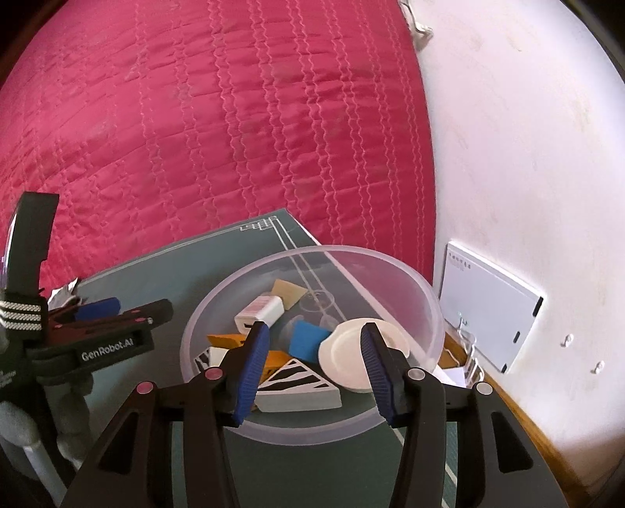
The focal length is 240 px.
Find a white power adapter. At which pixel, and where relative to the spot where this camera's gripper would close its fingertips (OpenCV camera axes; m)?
(261,311), offset (-0.050, 0.007, 0.089)

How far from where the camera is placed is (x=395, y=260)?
0.243 meters

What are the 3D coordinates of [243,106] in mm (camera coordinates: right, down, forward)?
(-161, -364, 452)

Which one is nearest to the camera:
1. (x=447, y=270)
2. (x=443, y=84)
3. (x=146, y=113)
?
(x=146, y=113)

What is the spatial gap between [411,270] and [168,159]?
54.7 centimetres

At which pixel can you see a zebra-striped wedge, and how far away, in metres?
(301, 385), 0.140 metres

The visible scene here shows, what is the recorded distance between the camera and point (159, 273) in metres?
0.392

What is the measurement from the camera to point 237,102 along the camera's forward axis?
442 millimetres

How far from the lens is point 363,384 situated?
0.470 feet

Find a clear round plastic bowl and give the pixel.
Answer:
(313, 426)

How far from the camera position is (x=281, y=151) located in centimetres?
52.7

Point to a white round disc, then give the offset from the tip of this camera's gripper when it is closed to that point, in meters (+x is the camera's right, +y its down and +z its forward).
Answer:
(352, 354), offset (0.027, 0.029, 0.038)

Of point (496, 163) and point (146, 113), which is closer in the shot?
point (146, 113)

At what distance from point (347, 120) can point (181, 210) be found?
0.471 m

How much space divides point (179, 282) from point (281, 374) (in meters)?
0.283

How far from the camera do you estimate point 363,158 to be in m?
0.590

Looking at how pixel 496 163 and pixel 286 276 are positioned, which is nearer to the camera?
pixel 286 276

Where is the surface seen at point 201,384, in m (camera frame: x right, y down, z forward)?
(-0.038, 0.040, 0.068)

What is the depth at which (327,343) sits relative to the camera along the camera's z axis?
176 mm

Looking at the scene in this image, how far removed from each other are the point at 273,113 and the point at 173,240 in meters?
0.390

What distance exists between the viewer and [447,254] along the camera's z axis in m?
0.758
